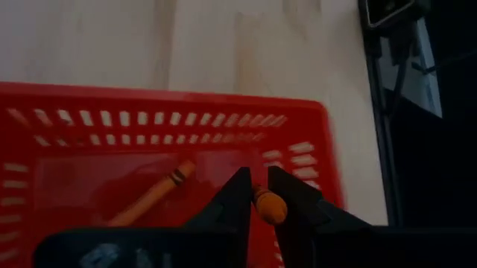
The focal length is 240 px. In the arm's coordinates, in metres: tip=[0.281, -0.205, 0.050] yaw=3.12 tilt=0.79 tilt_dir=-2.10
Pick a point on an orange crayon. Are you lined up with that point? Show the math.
Orange crayon: at (267, 206)
Where the gripper would land if it went straight down: (219, 189)
Error right in the picture ~ -0.017 m, after correcting for the viewing angle (in raw pixels, the point is right of the landing spot)
Error up in the picture ~ -0.014 m
Picture right, in the arm's axes = (cos(yaw), sin(yaw)) = (cos(3.12), sin(3.12)) = (-1.000, 0.022)
Picture up, in the arm's axes = (-sin(yaw), cos(yaw)) = (-0.022, -1.000)
Move = error right * picture right + error up * picture up = -0.017 * (-1.000, 0.022) + (-0.014) * (-0.022, -1.000) = (0.017, 0.014) m
Target = tip + move = (0.281, -0.205) + (0.017, 0.014) = (0.298, -0.191) m
Length of the move = sqrt(0.017**2 + 0.014**2) = 0.022 m
Lined up (within 0.02 m)? 0.022 >= 0.02, so no
